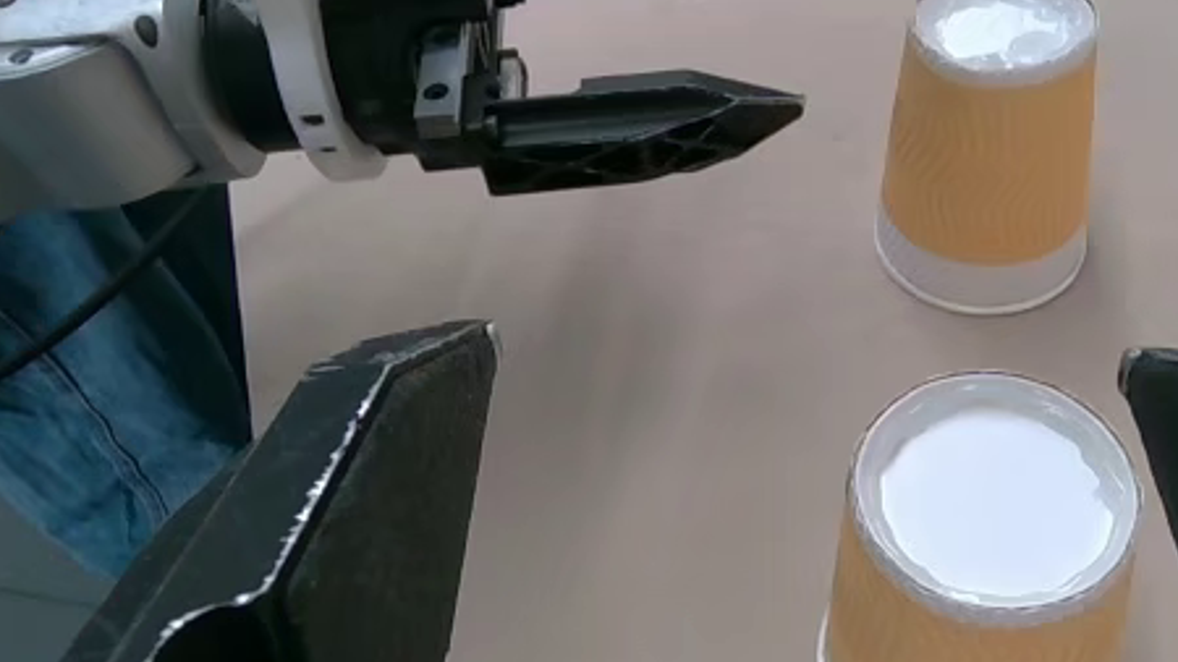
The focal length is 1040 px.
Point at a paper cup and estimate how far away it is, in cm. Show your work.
Pixel: (990, 137)
Edges: (890, 136), (1089, 148)
Size in pixels = sqrt((1089 - 890)^2 + (148 - 136)^2) = 199 px
Real size ≈ 5.7 cm
Depth = focal length * real size / size in pixels = 1040 * 5.7 / 199 = 29.8 cm
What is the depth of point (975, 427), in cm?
20.5
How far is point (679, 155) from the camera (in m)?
0.258
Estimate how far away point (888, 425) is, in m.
0.208
